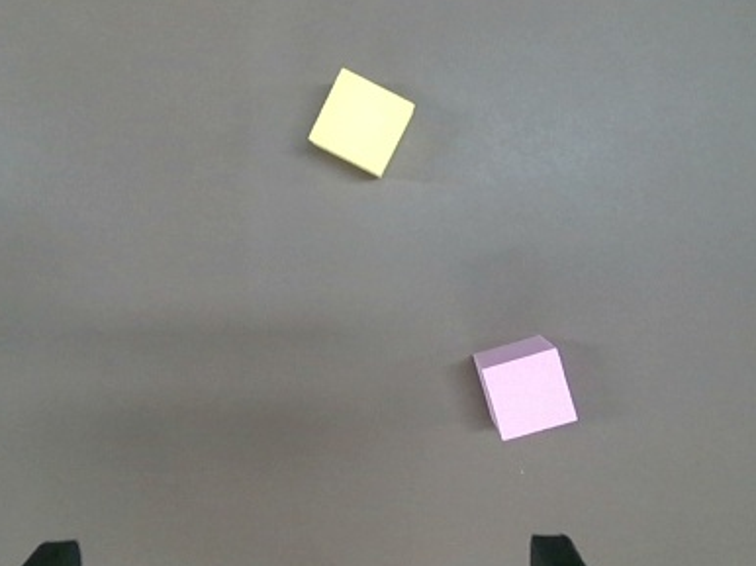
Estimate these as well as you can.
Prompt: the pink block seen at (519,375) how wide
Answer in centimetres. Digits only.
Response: 6.3

